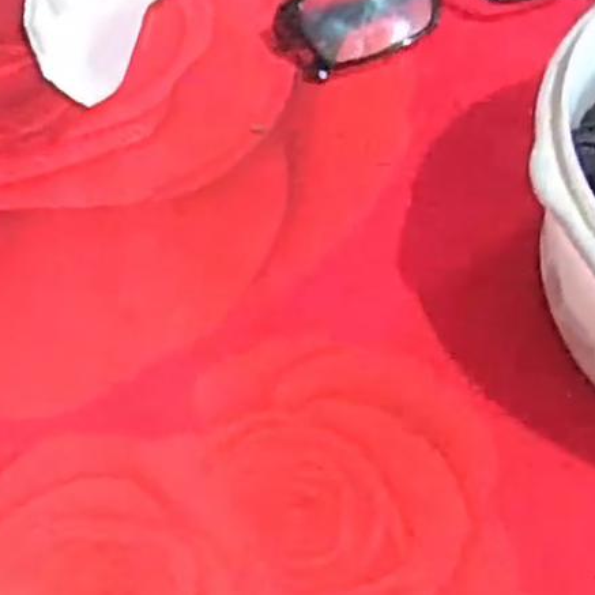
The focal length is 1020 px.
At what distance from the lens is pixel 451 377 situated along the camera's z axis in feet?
1.040

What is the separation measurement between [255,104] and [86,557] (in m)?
0.174

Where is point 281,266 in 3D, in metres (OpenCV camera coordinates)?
(-0.005, -0.011, 0.340)

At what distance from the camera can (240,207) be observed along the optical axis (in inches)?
13.90

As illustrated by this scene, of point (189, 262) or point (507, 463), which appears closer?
point (507, 463)

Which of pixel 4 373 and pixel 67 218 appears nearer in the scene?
pixel 4 373

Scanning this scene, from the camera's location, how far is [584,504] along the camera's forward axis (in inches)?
11.53

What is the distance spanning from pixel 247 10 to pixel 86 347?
0.161m

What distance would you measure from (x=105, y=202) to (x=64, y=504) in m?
0.108

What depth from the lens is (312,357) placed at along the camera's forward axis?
0.323 m

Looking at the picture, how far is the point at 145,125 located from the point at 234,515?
5.82 inches

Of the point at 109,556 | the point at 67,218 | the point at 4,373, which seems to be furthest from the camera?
the point at 67,218

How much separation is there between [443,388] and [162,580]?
0.323 feet

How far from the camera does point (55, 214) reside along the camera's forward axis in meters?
0.347

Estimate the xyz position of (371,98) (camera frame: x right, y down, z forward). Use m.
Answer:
(0.028, -0.076, 0.384)

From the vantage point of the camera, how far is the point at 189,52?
0.388m

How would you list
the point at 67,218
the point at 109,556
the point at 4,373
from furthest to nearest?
the point at 67,218
the point at 4,373
the point at 109,556

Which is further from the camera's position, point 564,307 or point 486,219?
point 486,219

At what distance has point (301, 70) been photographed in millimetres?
388

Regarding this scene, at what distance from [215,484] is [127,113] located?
0.143m

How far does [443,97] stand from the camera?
38.3 centimetres

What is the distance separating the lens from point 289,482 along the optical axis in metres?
0.301

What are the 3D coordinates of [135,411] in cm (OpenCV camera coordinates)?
(-4.7, 3.3, 30.7)
